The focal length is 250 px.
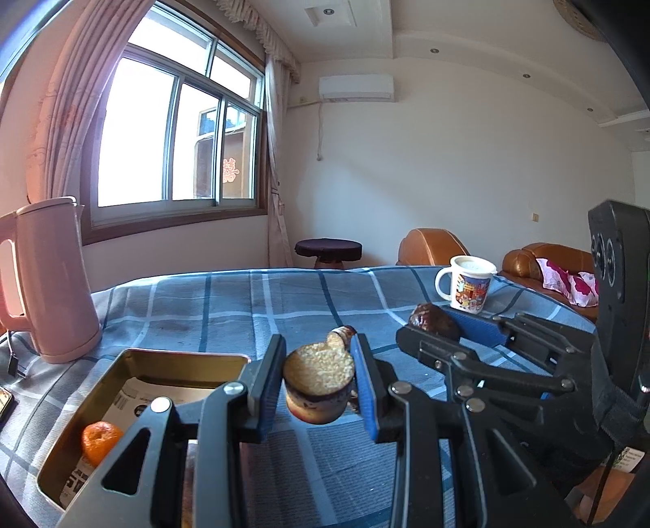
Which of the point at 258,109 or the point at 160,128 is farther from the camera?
the point at 258,109

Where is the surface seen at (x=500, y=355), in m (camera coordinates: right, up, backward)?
(0.271, -0.116, -0.282)

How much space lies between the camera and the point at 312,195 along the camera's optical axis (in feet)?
8.37

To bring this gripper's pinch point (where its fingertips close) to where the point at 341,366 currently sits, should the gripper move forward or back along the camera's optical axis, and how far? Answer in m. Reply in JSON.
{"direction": "back", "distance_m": 0.025}

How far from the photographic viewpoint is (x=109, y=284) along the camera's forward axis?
33.97 inches

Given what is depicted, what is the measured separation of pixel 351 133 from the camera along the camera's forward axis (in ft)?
7.42

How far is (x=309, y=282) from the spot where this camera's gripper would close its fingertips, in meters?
0.32

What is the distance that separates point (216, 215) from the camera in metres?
1.65

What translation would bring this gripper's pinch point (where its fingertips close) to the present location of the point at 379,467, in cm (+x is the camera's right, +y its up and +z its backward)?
(4.8, -11.3, -1.7)

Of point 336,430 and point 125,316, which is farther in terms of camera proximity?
point 125,316

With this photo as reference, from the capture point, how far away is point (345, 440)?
0.583 feet

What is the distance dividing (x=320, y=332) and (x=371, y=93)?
2.61 metres

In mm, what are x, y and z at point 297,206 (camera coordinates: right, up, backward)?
(-214, 775, -2618)

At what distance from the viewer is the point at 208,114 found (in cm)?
145.2

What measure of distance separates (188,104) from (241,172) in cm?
91.3

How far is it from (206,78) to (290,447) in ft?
6.63

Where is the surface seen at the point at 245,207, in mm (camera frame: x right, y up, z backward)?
(-642, 629, -2089)

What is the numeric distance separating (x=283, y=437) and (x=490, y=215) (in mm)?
2797

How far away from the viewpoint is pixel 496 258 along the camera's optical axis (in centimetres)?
220.6

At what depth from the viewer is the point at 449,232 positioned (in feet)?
4.71

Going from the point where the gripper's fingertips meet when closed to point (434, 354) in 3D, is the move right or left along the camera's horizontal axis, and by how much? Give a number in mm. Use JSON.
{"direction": "right", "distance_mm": 62}

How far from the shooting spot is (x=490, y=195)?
2.05 meters

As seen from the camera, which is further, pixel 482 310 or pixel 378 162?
pixel 378 162

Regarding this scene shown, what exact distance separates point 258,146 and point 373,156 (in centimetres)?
115.5

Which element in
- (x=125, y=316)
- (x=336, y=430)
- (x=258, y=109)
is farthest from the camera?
(x=258, y=109)

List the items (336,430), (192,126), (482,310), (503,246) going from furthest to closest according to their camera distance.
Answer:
(503,246)
(192,126)
(482,310)
(336,430)

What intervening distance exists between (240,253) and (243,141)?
108.6cm
